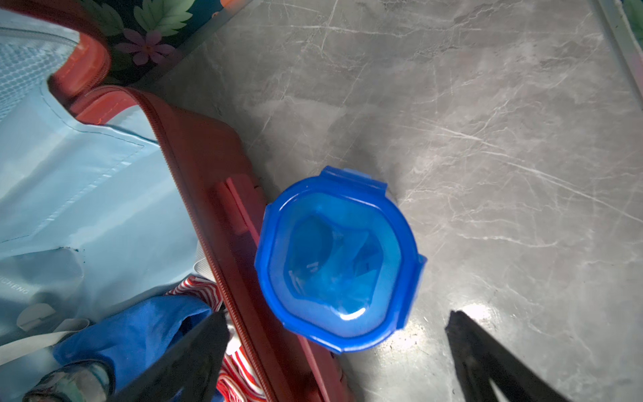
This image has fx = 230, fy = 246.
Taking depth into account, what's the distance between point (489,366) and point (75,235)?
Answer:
50.2 cm
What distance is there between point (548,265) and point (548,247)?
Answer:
1.7 cm
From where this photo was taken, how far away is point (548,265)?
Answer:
21.7 cm
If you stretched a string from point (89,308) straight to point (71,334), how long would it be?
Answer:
3.4 cm
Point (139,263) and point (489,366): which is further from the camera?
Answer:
point (139,263)
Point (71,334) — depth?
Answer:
32.1 cm
